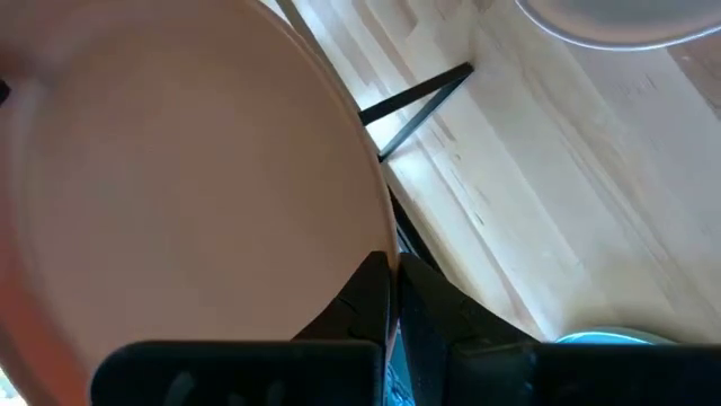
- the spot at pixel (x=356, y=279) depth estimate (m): 0.085
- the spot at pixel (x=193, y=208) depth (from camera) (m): 0.136
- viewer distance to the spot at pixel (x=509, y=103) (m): 0.316
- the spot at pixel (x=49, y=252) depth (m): 0.156
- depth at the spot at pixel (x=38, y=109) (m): 0.140
